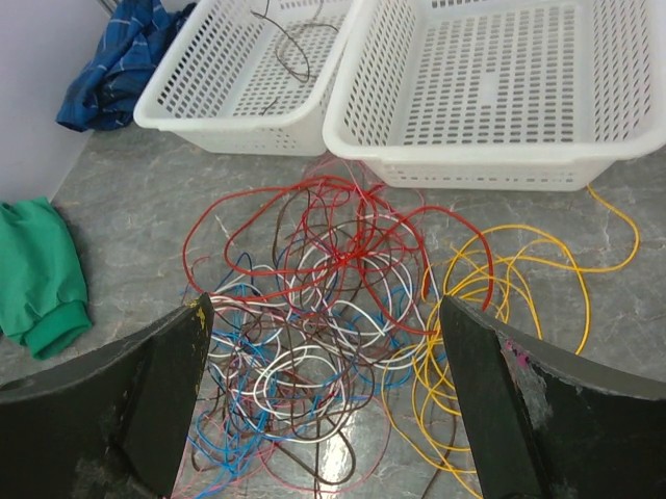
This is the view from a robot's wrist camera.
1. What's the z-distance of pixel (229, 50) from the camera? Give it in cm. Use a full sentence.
Pixel (229, 50) is at a depth of 60 cm.
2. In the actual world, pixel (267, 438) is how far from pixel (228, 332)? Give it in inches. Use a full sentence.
From pixel (267, 438) to pixel (228, 332) it is 5 in.
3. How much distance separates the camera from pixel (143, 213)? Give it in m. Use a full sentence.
The range from the camera to pixel (143, 213) is 0.57 m.
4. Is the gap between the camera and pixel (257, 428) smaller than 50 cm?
yes
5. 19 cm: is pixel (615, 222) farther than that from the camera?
yes
